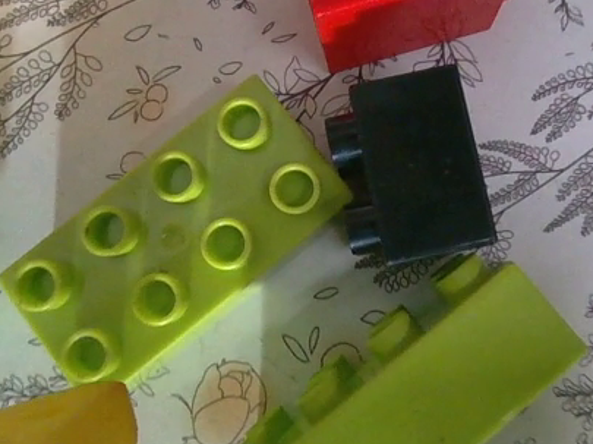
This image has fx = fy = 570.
If rows were numbered upward starting from the bottom edge, which of the studs-up lime lego at (170, 233) or the lime green lego at (397, 409) would be in a higher-numbered row?
Answer:
The studs-up lime lego.
To help someone find the lime green lego at (397, 409), should I tell them to look left of the studs-up lime lego at (170, 233) in the image?
Answer:
No.
If the black lego at (412, 167) is the target, which direction of camera turn would worsen the aim, right or left?
Answer:
Left.
A point further along the ray from the black lego at (412, 167) past the studs-up lime lego at (170, 233) lies on which side of the studs-up lime lego at (170, 233), right or left?
Answer:
Left.
